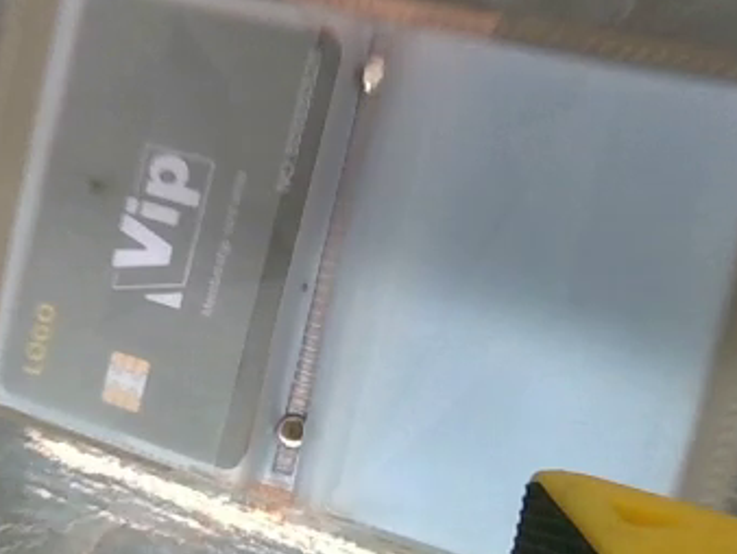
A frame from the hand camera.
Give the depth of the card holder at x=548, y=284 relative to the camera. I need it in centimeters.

Approximately 15.8 cm.

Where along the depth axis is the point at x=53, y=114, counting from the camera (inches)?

Estimated at 6.7 in.

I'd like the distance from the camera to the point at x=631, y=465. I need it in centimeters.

Around 16.0 cm.

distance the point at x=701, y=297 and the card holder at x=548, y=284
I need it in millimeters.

About 25 mm, straight-line.

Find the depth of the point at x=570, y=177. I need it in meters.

I'd estimate 0.155 m.

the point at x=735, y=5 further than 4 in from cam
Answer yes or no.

Yes.

